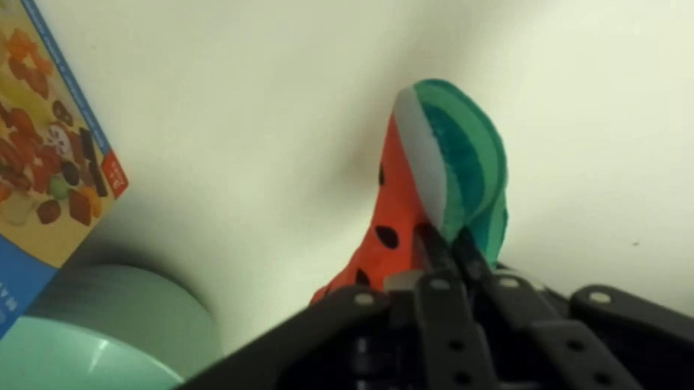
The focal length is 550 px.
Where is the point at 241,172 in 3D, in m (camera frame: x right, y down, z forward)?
(-0.058, -0.012, 0.299)

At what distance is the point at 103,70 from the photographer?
0.27m

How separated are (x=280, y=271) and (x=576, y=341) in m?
0.26

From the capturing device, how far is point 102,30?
0.851 feet

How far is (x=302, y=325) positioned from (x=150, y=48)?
20.0cm

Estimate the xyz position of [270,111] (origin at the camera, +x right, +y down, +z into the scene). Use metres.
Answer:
(-0.039, -0.042, 0.275)

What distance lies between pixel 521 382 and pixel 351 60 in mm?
181

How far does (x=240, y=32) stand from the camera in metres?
0.25

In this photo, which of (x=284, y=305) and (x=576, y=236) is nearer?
(x=576, y=236)

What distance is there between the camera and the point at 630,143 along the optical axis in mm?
264

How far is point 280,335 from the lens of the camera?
0.11m

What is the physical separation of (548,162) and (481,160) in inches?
4.77

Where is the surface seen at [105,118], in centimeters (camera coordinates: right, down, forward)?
(-12.8, -4.1, 28.7)

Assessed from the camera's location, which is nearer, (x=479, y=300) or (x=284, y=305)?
(x=479, y=300)

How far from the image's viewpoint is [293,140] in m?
0.28

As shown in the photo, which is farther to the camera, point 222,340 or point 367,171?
point 222,340

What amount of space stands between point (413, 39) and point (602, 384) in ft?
0.61

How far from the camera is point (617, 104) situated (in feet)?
0.83

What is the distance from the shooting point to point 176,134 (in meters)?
0.29

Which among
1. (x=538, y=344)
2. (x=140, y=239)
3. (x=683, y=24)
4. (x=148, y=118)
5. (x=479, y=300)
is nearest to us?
(x=538, y=344)

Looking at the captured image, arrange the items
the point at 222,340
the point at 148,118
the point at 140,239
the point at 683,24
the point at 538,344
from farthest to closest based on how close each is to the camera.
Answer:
the point at 222,340
the point at 140,239
the point at 148,118
the point at 683,24
the point at 538,344

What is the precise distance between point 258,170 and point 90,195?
84 millimetres

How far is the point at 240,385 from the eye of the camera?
0.09 meters
